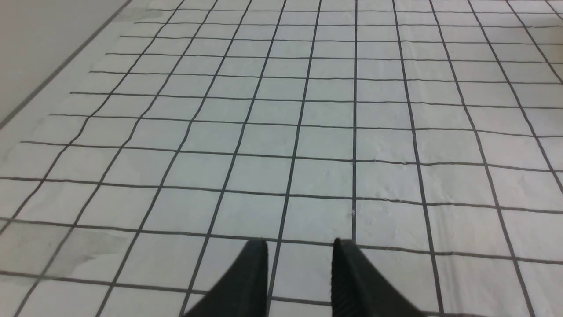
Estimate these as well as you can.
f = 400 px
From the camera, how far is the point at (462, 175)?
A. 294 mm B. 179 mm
A
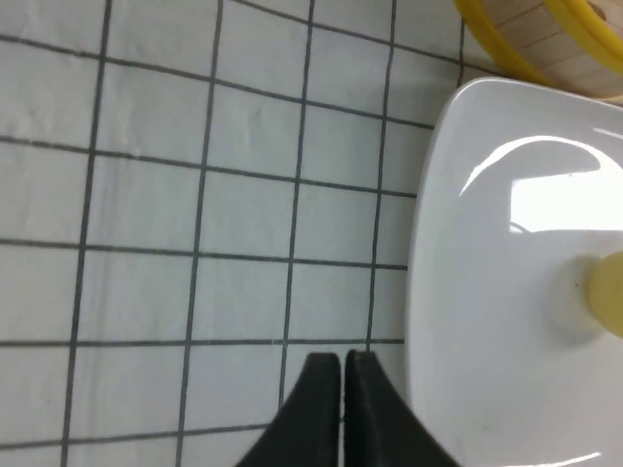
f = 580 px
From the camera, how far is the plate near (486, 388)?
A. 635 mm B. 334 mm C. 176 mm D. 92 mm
B
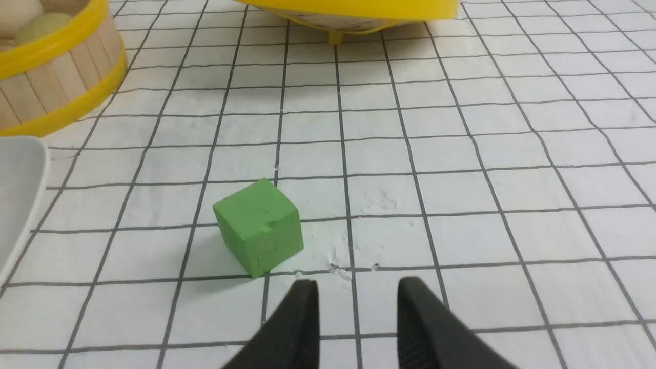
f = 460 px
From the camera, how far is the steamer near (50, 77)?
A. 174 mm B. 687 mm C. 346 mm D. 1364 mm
C
